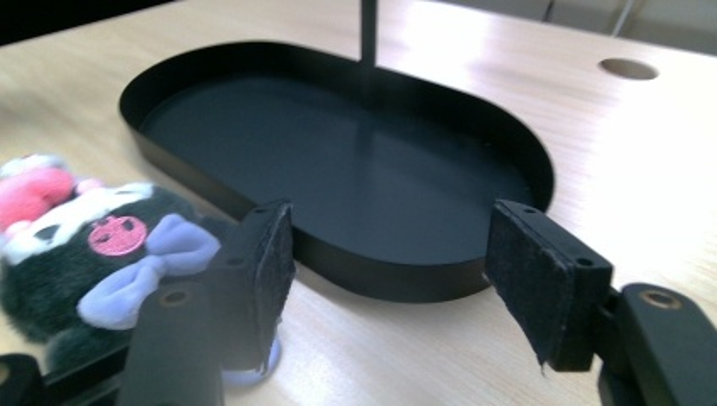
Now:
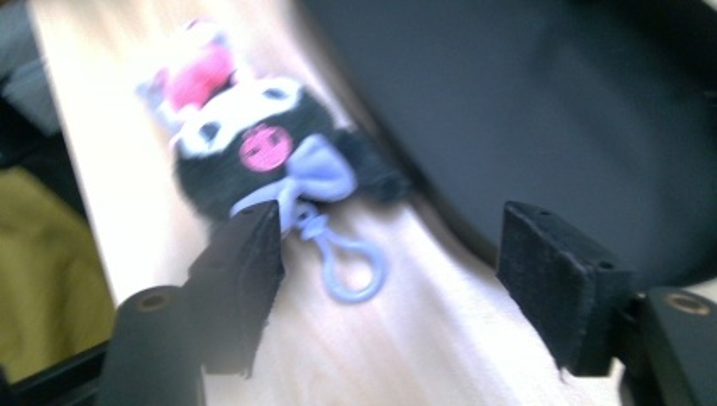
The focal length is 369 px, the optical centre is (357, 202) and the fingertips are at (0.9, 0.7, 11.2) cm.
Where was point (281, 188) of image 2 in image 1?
[142, 265]
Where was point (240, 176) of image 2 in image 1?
[90, 263]
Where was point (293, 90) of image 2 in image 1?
[144, 188]
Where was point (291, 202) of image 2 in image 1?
[156, 277]
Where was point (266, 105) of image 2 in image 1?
[116, 199]
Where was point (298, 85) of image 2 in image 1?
[149, 185]
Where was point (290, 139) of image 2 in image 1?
[145, 224]
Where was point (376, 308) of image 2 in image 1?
[278, 380]
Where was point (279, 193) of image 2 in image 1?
[140, 270]
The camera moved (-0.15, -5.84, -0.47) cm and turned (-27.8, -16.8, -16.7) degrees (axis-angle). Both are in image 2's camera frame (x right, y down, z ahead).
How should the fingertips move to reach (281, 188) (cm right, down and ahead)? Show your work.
In image 1: (142, 265)
Lens distortion: small
With the camera's turn undone = (142, 265) rotated by (27.8, 16.8, 16.7) degrees = (277, 38)
Parallax in y = 38 - 188 = -150 px
Pixels from centre = 38 - 202 = -164 px
Depth = (focal length · move down - pixels from centre · move ahead) / parallax = (369 · (-5.84) - (-164) · (-0.47)) / (-150) = (-2154.96 - 77.08) / (-150) = -2232.04 / (-150) = 14.9 cm
Right of the camera = (x - centre x) · depth / focal length = (281 - 357) · 14.9 / 369 = -3.1 cm
Down from the camera = (y - centre y) · depth / focal length = (188 - 202) · 14.9 / 369 = -0.6 cm
Offset = (right, down, depth) - fingertips = (-3.1, -0.6, 14.9) - (0.9, 0.7, 11.2) = (-4.0, -1.3, 3.7) cm
Would the fingertips close on that exact spot? no
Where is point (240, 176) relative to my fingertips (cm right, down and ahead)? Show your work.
In image 1: (90, 263)
Lens distortion: small
With the camera's turn undone = (90, 263) rotated by (27.8, 16.8, 16.7) degrees = (235, 24)
Parallax in y = 24 - 176 = -152 px
Pixels from centre = 24 - 202 = -178 px
Depth = (focal length · move down - pixels from centre · move ahead) / parallax = (369 · (-5.84) - (-178) · (-0.47)) / (-152) = (-2154.96 - 83.66) / (-152) = -2238.62 / (-152) = 14.7 cm
Right of the camera = (x - centre x) · depth / focal length = (240 - 357) · 14.7 / 369 = -4.7 cm
Down from the camera = (y - centre y) · depth / focal length = (176 - 202) · 14.7 / 369 = -1.0 cm
Offset = (right, down, depth) - fingertips = (-4.7, -1.0, 14.7) - (0.9, 0.7, 11.2) = (-5.6, -1.7, 3.5) cm
Would the fingertips close on that exact spot? no
